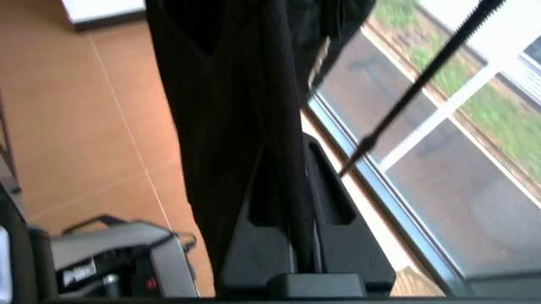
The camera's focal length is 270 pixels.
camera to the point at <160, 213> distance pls I'd say 119 cm.
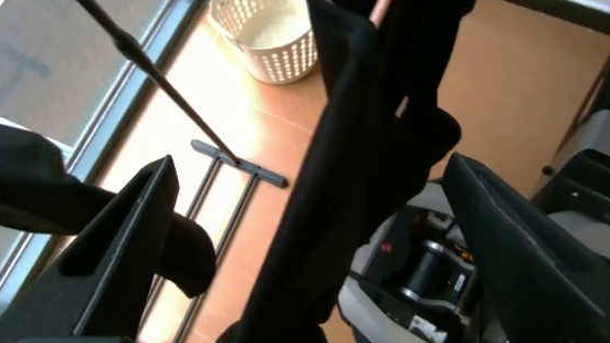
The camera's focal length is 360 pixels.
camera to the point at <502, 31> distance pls I'd say 144 cm.
